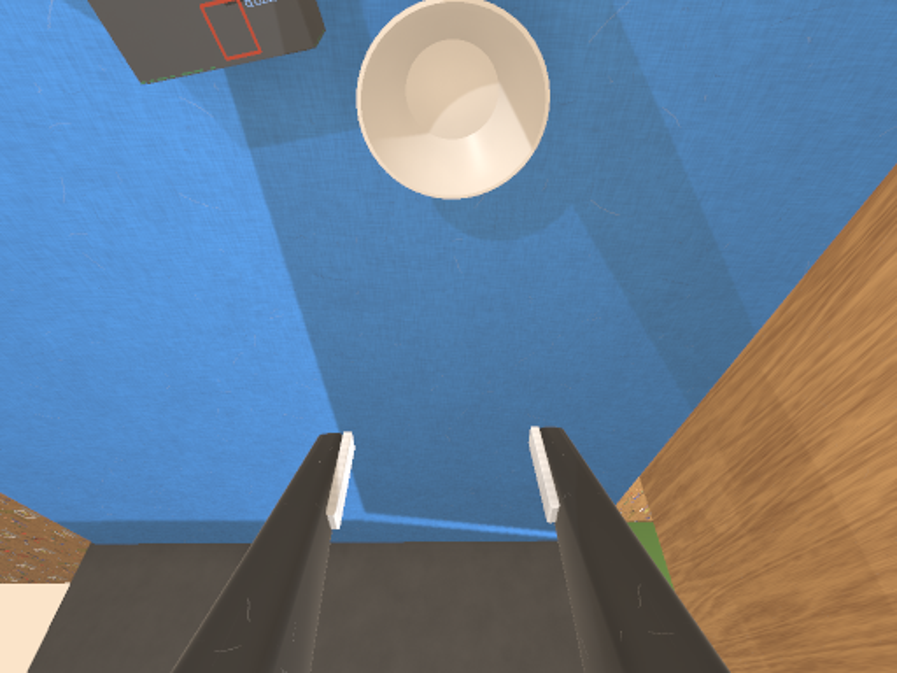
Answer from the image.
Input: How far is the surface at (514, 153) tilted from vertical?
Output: 36 deg
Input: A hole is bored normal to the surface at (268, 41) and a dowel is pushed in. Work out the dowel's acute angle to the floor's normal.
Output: 0 deg
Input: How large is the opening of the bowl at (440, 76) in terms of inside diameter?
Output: 10.9 centimetres
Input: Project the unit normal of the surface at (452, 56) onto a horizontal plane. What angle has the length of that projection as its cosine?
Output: 90 deg
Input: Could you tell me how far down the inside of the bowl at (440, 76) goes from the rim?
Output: 3.1 centimetres
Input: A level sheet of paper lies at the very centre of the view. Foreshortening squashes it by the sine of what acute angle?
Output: 41 deg
